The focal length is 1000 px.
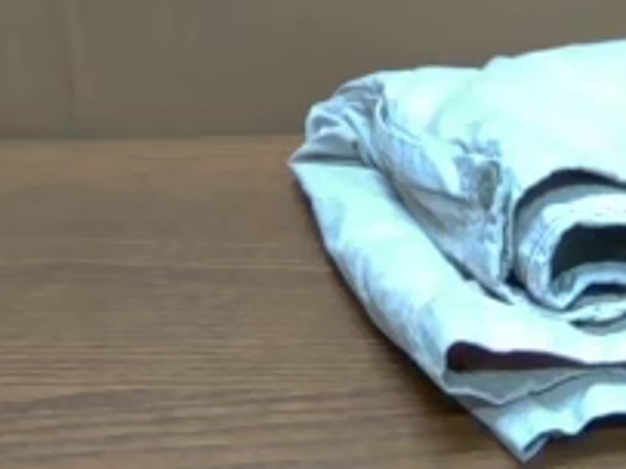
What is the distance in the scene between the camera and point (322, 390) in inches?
16.27

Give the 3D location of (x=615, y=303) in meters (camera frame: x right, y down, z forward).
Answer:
(0.119, 0.026, 0.409)

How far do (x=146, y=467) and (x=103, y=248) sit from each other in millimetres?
164

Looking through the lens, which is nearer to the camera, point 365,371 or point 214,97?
point 365,371

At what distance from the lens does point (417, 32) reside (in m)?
0.618

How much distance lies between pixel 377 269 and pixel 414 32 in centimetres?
23.5

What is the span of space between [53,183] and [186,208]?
87 mm

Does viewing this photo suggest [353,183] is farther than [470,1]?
No

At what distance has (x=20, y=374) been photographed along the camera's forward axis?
1.371 feet

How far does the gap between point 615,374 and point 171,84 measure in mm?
343

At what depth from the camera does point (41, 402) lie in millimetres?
404

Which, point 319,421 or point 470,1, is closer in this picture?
point 319,421

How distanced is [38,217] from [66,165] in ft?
0.221

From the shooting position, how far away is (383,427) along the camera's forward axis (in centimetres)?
39.5

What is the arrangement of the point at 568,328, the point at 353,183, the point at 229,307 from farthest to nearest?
the point at 353,183
the point at 229,307
the point at 568,328

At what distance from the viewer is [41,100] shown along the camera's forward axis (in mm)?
623

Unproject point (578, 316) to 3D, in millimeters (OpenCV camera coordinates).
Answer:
(103, 31, 406)

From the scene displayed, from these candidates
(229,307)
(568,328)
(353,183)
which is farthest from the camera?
(353,183)

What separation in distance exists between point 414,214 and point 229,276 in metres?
0.094

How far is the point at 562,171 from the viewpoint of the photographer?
41.5cm

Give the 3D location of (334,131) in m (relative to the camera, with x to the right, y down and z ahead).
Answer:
(0.011, -0.058, 0.557)

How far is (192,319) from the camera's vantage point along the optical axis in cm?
45.6

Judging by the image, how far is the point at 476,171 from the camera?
429 millimetres
